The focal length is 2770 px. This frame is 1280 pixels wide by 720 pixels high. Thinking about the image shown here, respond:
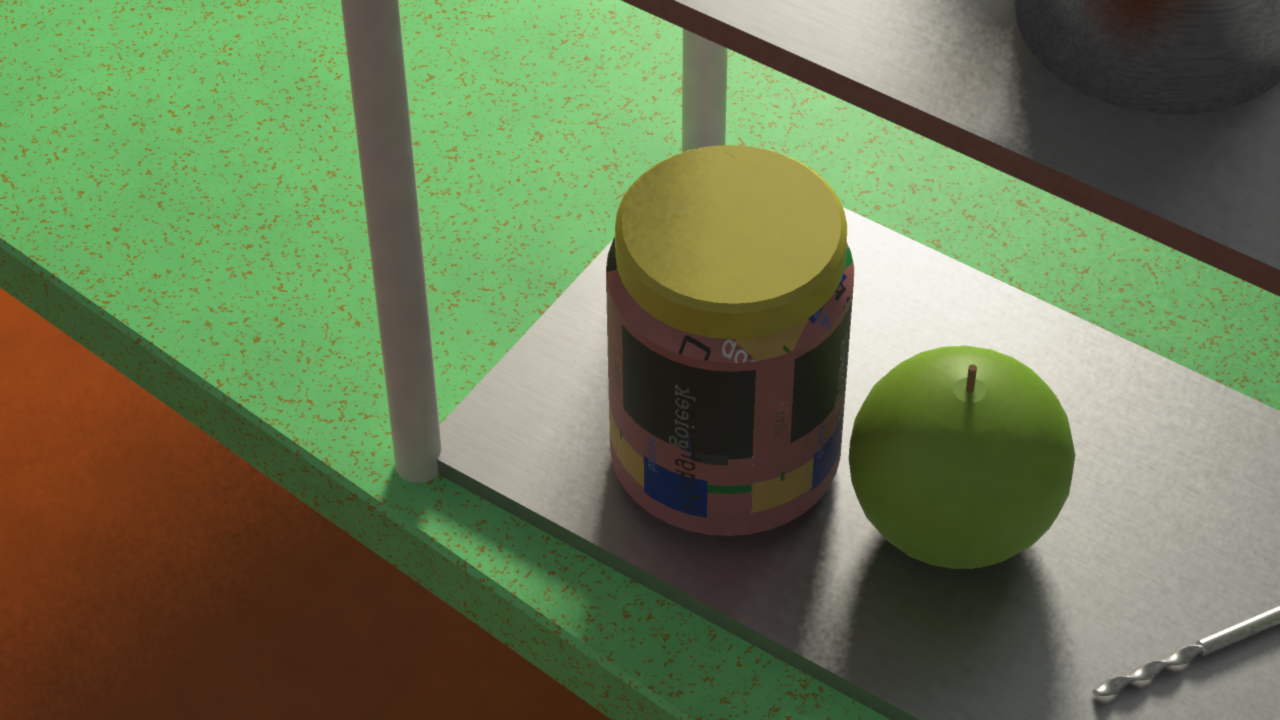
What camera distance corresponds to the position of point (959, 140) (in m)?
0.646

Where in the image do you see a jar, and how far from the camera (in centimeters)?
[728, 339], 79.6 centimeters

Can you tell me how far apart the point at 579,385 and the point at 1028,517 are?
164 mm

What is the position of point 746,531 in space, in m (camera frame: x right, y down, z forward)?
(0.033, 0.053, 0.858)

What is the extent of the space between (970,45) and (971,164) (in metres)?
0.325

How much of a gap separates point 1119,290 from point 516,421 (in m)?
0.214

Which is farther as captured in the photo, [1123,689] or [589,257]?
[589,257]

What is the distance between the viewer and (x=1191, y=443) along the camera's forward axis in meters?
0.889

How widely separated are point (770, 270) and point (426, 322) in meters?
0.113

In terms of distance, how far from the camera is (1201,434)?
2.926 feet

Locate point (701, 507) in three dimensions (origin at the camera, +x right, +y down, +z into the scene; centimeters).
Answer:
(1.9, 4.5, 85.0)

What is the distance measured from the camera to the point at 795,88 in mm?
1010

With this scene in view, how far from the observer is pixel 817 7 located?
2.200ft

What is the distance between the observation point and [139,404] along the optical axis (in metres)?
1.707

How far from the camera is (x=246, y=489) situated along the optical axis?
5.455ft

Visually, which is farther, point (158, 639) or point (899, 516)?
point (158, 639)

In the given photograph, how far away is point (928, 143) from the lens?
3.252 ft

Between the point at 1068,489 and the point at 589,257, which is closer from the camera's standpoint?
the point at 1068,489
